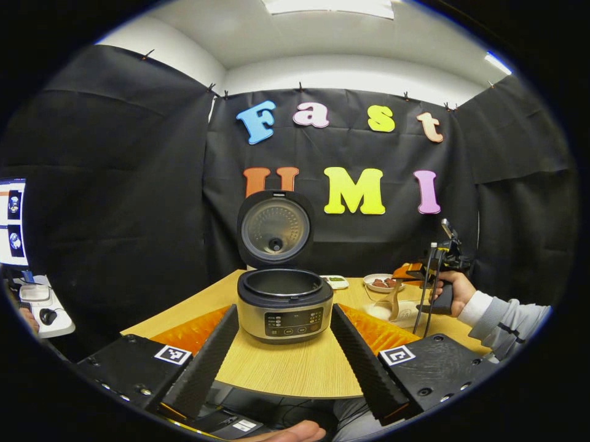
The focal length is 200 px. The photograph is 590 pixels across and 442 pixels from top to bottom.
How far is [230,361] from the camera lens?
0.28 meters

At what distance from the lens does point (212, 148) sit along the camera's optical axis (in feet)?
3.43

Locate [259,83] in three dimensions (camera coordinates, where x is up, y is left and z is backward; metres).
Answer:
(1.241, 0.277, -1.170)

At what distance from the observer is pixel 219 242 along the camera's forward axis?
3.507 ft

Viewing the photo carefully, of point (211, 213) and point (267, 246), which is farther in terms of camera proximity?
point (211, 213)

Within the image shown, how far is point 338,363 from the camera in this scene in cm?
28.5

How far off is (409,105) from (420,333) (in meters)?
1.47

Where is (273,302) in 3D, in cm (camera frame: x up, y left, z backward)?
(-18.6, 4.2, -36.3)

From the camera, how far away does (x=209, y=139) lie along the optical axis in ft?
3.43

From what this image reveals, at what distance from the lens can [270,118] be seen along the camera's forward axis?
1.05 metres

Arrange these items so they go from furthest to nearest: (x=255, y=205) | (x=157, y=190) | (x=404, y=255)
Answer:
(x=404, y=255), (x=157, y=190), (x=255, y=205)

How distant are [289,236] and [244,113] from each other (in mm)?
1018

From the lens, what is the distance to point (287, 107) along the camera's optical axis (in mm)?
1052

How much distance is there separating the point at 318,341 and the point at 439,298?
0.975ft

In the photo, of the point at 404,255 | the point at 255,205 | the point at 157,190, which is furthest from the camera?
the point at 404,255

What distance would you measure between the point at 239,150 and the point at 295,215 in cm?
75.1

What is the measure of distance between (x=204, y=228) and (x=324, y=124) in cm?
98.7

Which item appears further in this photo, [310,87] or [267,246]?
[310,87]

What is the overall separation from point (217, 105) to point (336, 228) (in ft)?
3.98

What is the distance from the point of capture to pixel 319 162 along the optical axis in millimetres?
1033

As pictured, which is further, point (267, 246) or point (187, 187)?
point (187, 187)

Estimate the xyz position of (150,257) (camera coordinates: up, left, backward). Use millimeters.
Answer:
(-198, 691, -743)

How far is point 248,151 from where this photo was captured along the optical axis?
3.488ft
